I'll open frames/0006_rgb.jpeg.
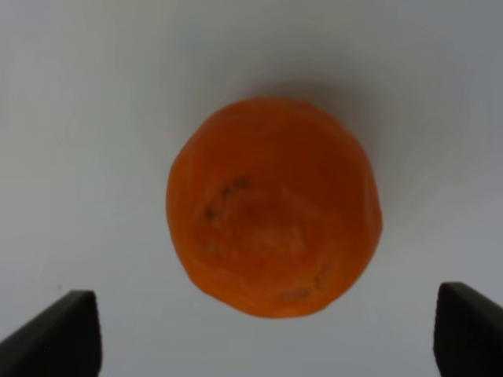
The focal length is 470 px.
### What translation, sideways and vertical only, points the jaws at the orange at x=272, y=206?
right by 0.2cm; up by 1.8cm

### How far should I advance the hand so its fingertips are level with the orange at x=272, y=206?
~2.5cm

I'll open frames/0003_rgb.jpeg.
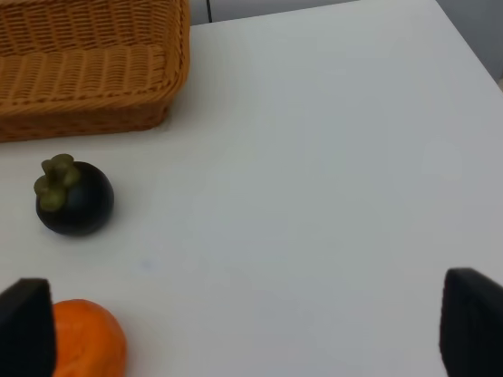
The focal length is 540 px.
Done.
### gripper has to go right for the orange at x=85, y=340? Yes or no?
no

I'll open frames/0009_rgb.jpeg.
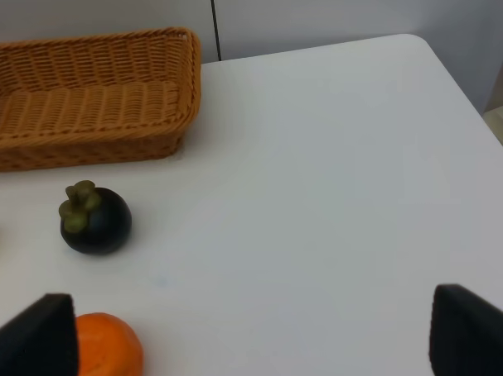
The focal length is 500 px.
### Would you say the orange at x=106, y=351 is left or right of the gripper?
left

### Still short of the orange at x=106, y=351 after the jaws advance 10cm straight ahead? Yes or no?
yes

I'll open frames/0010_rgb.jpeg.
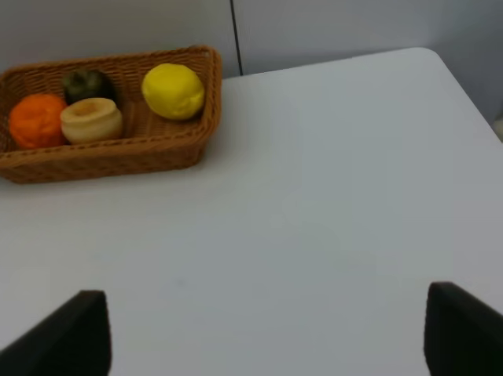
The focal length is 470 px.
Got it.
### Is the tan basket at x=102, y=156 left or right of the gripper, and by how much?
left by 16.4cm

